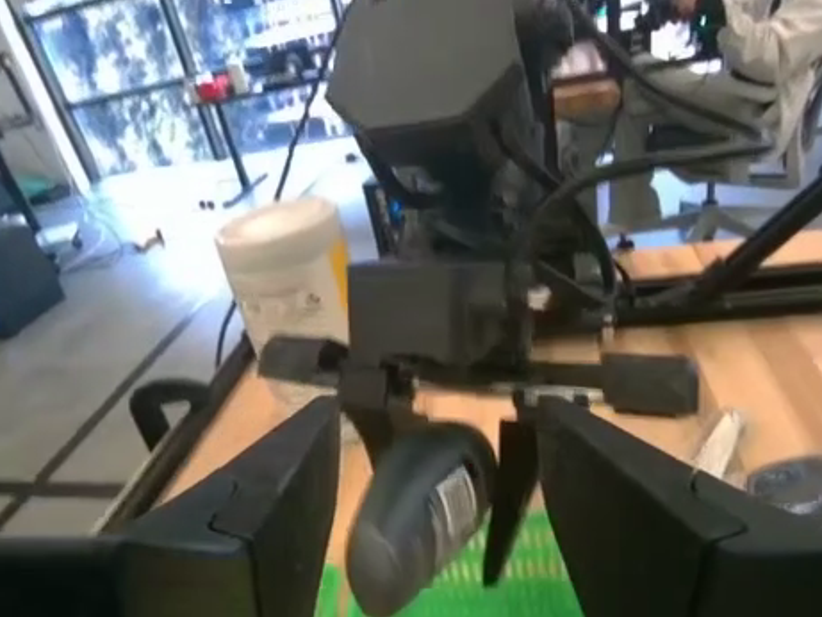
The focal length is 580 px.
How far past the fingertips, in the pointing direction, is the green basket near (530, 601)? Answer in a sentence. I'd say 18.4 centimetres.
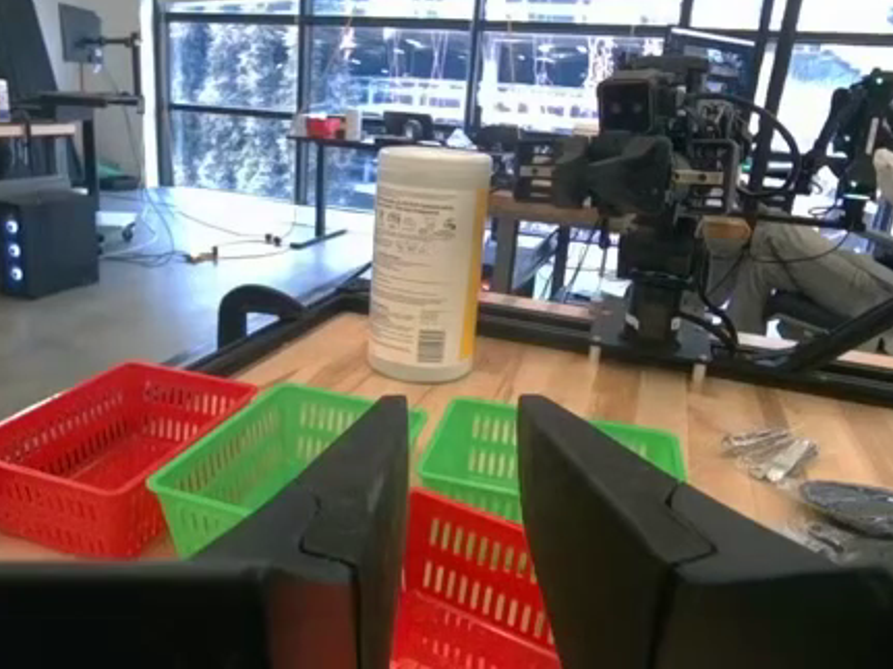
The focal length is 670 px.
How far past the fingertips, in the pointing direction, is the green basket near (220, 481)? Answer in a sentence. I'd say 25.3 centimetres.
